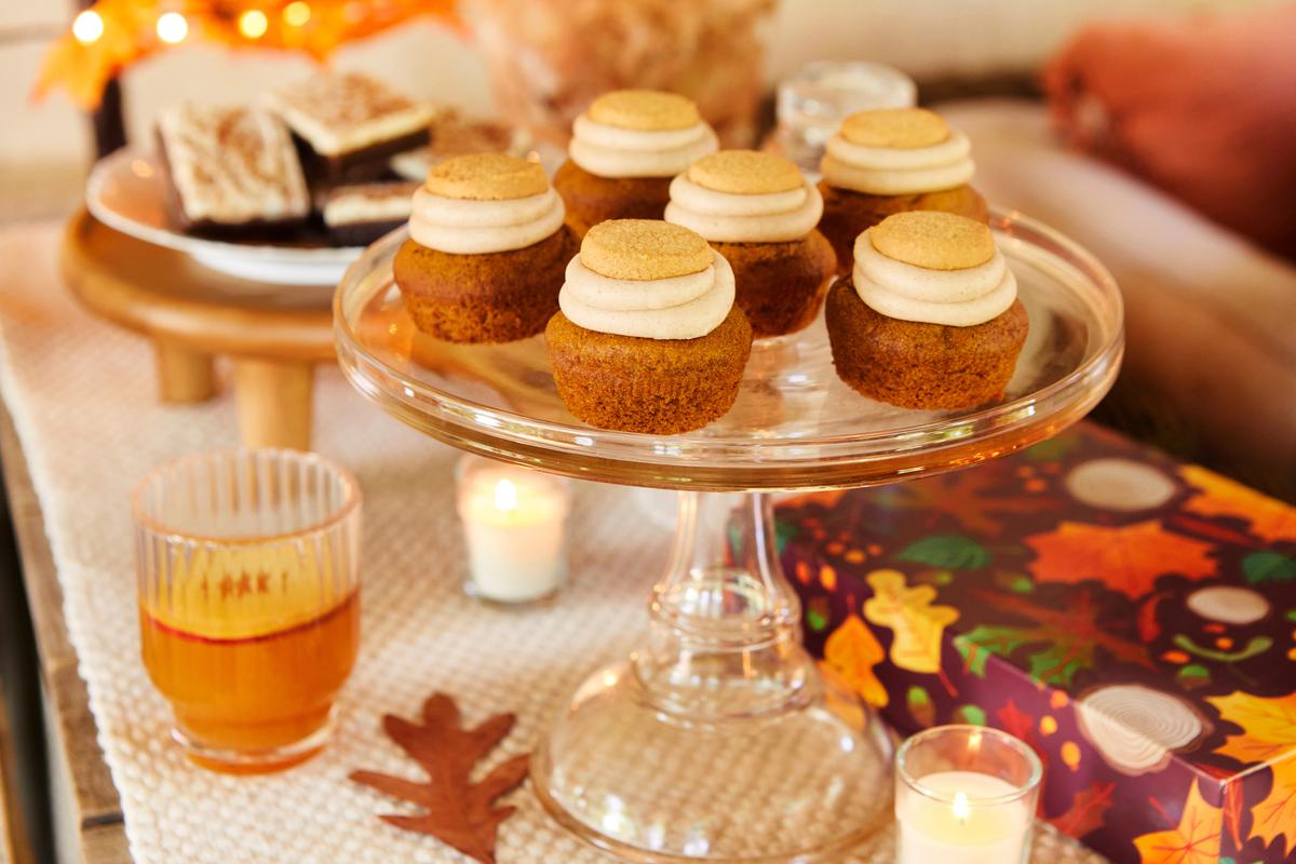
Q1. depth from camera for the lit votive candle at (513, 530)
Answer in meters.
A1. 0.847 m.

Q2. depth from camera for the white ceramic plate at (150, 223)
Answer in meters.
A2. 0.950 m.

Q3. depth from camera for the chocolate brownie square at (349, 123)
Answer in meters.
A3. 0.975 m.

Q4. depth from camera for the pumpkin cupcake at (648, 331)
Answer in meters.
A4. 0.672 m.

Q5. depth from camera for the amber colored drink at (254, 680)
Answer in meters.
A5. 0.744 m.

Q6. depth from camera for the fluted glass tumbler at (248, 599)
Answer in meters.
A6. 0.736 m.

